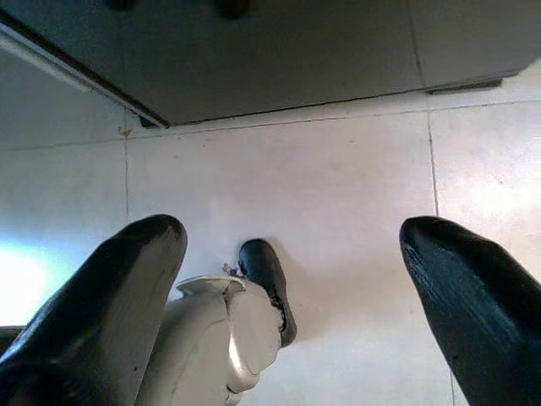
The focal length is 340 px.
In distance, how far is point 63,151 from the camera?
0.680 metres

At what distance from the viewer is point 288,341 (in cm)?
58.0

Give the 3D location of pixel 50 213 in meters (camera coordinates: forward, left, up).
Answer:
(0.683, 0.442, -0.028)

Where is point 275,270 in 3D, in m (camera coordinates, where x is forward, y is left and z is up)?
(0.598, -0.007, -0.123)

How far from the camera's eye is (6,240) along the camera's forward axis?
2.282 ft

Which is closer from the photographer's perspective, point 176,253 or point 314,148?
point 176,253

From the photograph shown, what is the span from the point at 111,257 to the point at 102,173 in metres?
0.671

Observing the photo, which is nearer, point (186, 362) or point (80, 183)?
point (186, 362)

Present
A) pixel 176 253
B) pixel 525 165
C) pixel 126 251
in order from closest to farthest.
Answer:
pixel 126 251 → pixel 176 253 → pixel 525 165

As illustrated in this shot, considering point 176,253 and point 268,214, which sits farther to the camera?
point 268,214

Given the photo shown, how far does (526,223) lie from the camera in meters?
0.575

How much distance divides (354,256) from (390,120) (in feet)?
0.831

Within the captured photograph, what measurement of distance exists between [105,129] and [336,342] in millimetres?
595

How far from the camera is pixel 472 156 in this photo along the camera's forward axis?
59.5 cm

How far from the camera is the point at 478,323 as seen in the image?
67 millimetres

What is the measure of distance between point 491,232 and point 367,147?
255 mm

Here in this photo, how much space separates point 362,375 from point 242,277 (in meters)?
0.276

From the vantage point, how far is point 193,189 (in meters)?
0.649

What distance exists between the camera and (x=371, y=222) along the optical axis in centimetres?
61.6

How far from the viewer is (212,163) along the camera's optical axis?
2.122 ft

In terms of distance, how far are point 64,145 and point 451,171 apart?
28.98 inches

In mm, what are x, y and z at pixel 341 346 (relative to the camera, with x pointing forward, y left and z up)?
(613, -125, -263)

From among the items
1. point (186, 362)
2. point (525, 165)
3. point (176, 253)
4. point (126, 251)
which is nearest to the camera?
point (126, 251)
